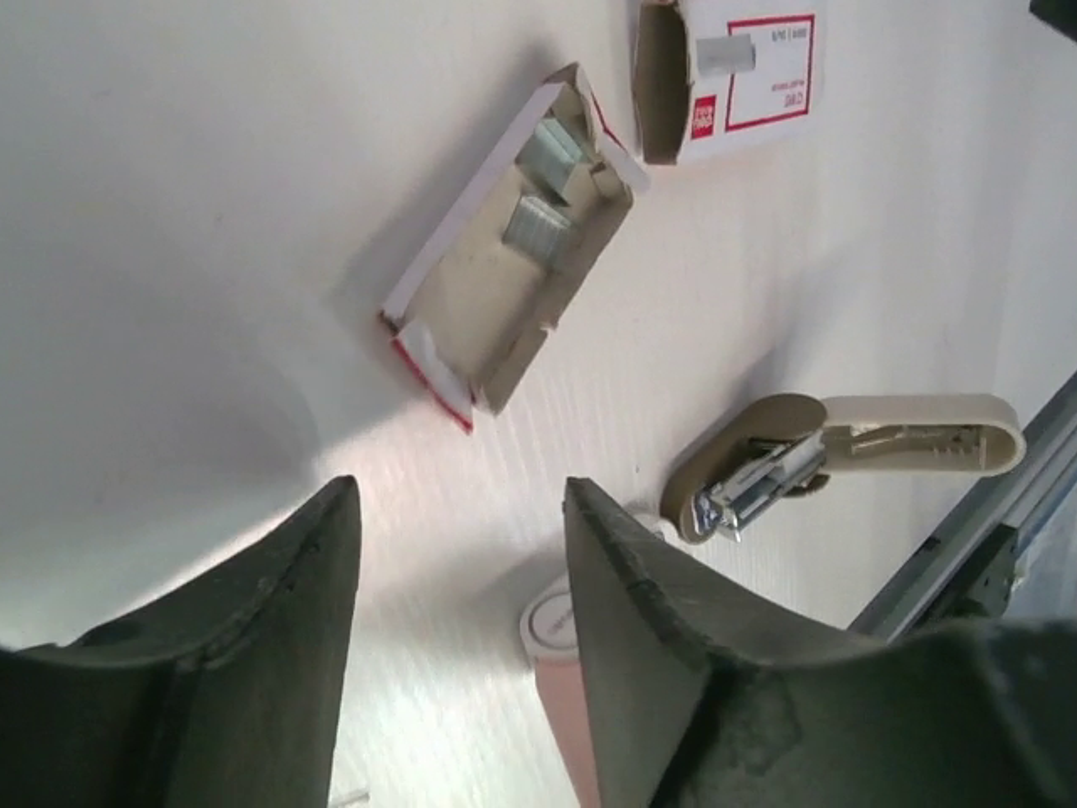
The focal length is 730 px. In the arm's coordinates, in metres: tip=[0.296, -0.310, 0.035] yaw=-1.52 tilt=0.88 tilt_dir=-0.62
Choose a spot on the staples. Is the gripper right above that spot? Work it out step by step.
Staples: at (537, 228)
Going straight down, the gripper lands at: (402, 467)
Offset right in the image ≈ 0.037 m
Offset up in the image ≈ 0.053 m
Image right, in the arm's axes = (cos(yaw), sin(yaw)) = (cos(-1.52), sin(-1.52)) = (0.051, -0.999)
Image up, in the arm's axes = (-sin(yaw), cos(yaw)) = (0.999, 0.051)
Move = offset right * image right + offset up * image up = 0.037 * (0.051, -0.999) + 0.053 * (0.999, 0.051) = (0.055, -0.034) m
Target = tip + move = (0.296, -0.310) + (0.055, -0.034) = (0.351, -0.344) m
Length of the move = sqrt(0.055^2 + (-0.034)^2) = 0.065 m
Lined up (within 0.02 m)? 0.065 >= 0.02, so no
